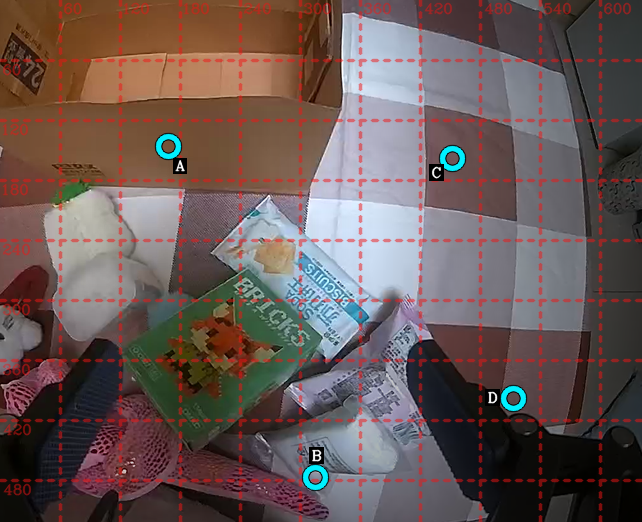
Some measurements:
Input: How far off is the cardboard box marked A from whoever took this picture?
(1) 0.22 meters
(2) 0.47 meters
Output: (1) 0.22 meters
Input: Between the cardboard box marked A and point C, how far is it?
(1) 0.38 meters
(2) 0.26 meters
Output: (2) 0.26 meters
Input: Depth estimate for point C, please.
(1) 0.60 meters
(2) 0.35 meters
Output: (2) 0.35 meters
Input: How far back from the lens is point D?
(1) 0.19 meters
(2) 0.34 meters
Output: (2) 0.34 meters
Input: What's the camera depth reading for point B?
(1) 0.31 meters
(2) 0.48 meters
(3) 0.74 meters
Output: (1) 0.31 meters
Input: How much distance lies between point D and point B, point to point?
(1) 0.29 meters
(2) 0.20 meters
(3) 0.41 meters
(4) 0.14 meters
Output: (2) 0.20 meters
